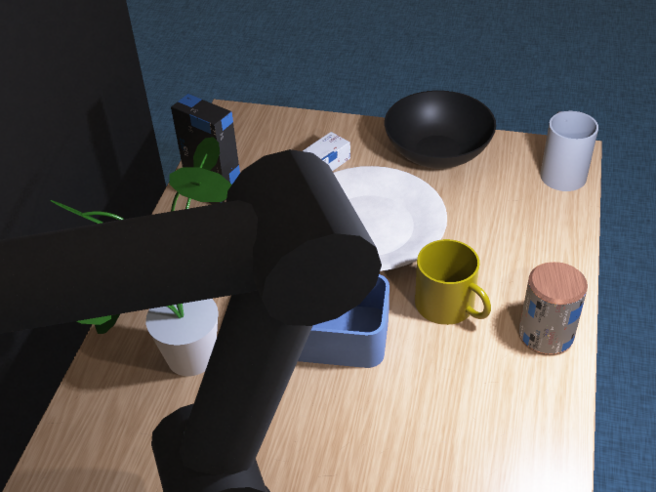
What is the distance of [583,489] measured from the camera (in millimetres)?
1052

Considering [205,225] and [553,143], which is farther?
[553,143]

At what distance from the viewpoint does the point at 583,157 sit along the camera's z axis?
137.8cm

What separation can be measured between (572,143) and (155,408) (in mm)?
734

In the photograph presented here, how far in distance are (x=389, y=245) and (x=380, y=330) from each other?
0.23 metres

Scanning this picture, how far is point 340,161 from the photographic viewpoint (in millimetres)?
1481

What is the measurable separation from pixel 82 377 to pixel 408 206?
0.56 m

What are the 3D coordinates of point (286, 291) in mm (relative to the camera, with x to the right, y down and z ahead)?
(-33, 36, 693)

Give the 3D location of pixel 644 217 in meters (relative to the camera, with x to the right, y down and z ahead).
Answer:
(0.921, -0.084, 2.586)

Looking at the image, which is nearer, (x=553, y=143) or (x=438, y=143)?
(x=553, y=143)

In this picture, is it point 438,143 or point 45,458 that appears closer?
point 45,458

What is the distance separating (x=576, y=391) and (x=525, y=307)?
125mm

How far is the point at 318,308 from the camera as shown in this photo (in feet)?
2.37

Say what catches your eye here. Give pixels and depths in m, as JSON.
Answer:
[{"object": "mug", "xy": [448, 296], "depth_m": 1.194}, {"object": "can", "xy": [553, 307], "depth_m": 1.124}, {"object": "bowl", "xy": [439, 128], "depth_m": 1.537}]

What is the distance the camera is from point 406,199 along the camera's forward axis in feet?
4.63

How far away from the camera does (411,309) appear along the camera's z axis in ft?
4.12

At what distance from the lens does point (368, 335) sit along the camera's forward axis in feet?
3.74

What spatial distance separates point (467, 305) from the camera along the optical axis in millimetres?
1220
